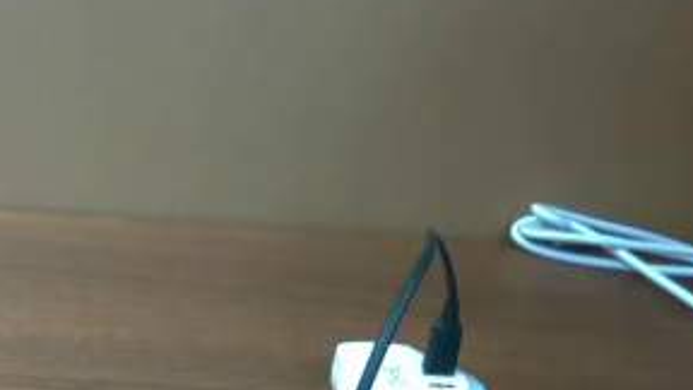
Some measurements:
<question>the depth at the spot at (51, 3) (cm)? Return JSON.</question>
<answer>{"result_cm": 54.5}</answer>
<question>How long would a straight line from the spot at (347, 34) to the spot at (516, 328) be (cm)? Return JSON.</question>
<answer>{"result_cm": 24.4}</answer>
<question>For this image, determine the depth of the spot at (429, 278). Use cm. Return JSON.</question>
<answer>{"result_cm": 59.9}</answer>
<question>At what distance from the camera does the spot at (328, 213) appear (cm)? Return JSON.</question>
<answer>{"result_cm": 65.0}</answer>
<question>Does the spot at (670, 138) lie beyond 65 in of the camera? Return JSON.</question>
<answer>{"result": false}</answer>
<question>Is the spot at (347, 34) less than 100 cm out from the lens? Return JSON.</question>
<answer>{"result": true}</answer>
